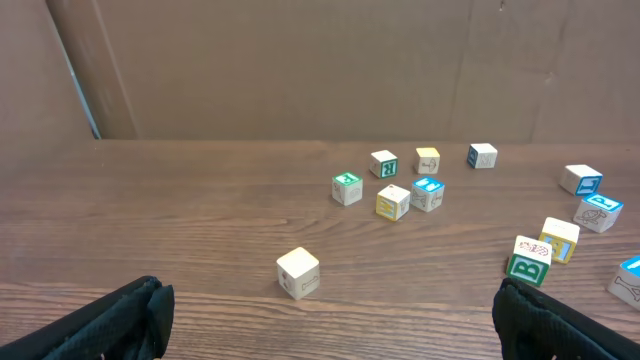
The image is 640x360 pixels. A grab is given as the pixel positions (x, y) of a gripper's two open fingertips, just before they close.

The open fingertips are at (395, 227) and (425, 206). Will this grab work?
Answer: No

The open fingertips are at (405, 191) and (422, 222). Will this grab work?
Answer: No

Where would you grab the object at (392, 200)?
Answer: [[370, 202], [411, 221]]

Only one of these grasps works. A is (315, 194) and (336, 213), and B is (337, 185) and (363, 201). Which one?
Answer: B

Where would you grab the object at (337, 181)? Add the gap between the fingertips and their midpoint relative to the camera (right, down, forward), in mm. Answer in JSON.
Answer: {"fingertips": [[327, 204], [371, 187]], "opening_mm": 72, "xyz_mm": [39, 20, 438]}

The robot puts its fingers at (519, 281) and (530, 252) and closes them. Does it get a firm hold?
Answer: Yes

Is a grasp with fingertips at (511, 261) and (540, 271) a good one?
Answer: No

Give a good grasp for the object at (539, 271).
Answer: [[496, 257], [557, 276]]

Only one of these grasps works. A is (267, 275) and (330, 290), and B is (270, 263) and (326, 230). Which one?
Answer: A

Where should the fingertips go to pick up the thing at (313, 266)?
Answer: [[266, 302], [327, 259]]

